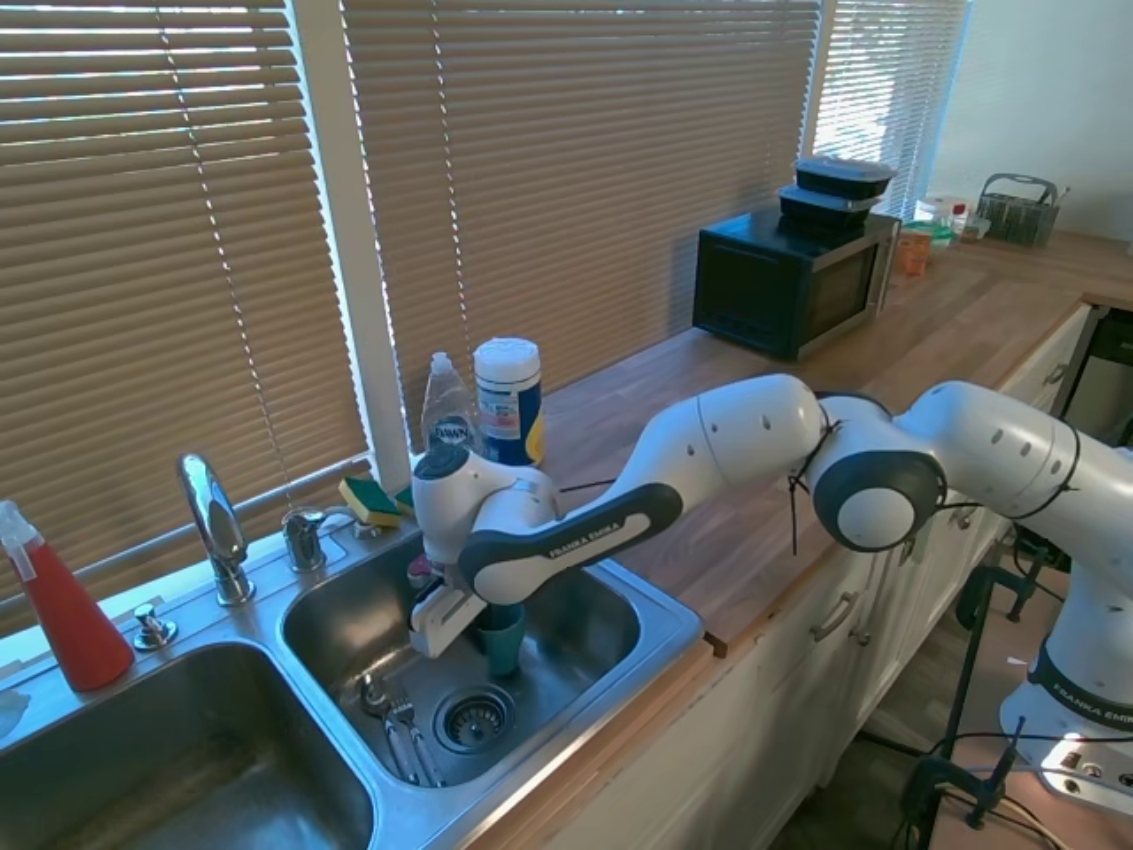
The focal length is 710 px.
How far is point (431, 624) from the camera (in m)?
0.894
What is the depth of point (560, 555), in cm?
75.9
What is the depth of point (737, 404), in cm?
72.9
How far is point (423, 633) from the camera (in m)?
0.892
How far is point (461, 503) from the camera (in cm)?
84.2
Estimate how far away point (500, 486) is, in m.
0.845
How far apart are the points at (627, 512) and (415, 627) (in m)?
0.341
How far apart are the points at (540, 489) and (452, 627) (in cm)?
23.7
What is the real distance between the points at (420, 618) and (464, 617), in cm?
8.0
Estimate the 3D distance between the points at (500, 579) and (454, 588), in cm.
17.3
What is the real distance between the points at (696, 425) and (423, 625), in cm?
42.5
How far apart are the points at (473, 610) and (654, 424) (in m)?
0.383
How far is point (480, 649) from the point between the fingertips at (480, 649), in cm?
2.2
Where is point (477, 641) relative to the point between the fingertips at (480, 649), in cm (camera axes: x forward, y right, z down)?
-3.4, -0.1, -2.1
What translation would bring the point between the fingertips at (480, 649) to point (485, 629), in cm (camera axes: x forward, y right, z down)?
-2.3, 1.0, -3.5
